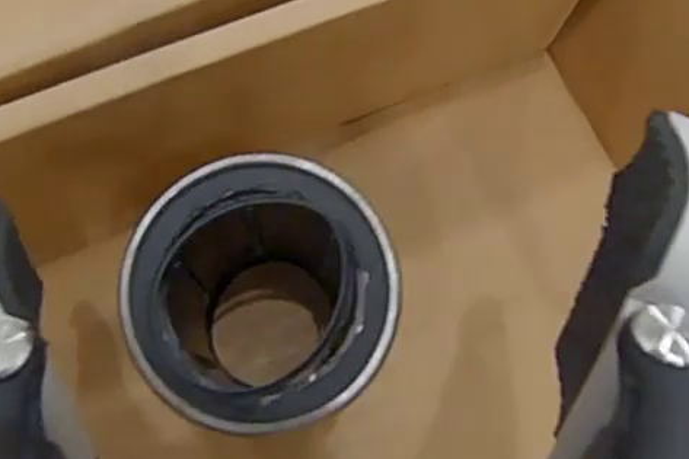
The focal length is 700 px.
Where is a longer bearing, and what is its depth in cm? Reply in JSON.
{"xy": [243, 230], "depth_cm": 14.7}
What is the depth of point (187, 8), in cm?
15.4
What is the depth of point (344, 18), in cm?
15.7
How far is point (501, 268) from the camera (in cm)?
20.2
